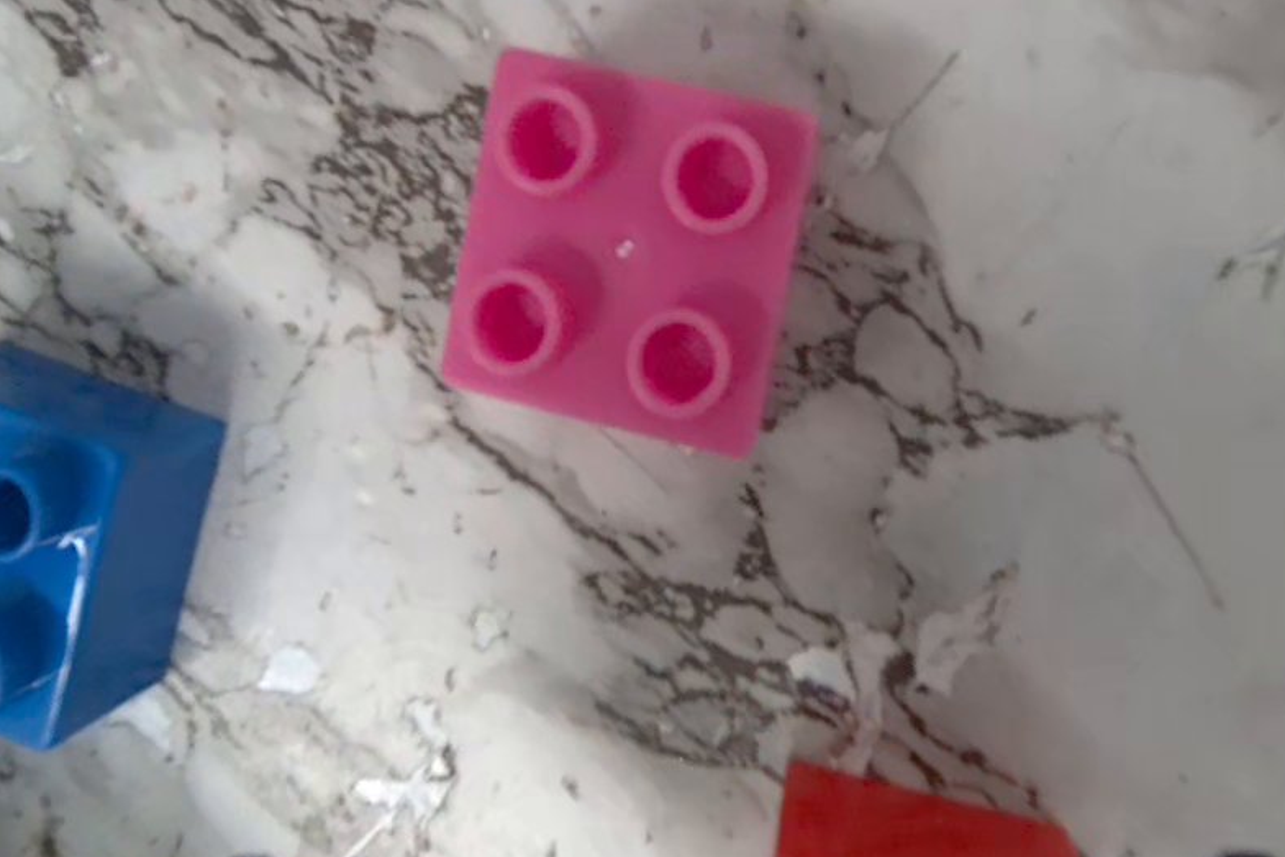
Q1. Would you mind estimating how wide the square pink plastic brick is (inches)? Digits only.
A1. 1.2

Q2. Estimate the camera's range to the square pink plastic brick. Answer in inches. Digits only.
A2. 4.1

